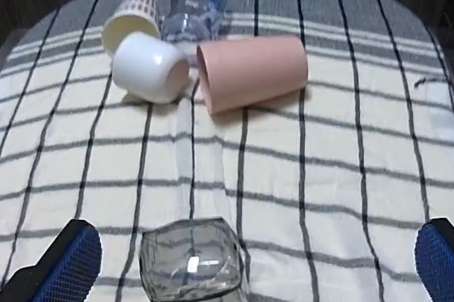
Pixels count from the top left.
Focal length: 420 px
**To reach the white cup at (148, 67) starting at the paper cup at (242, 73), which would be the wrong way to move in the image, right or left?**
right

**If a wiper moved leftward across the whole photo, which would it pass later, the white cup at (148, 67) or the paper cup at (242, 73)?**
the white cup

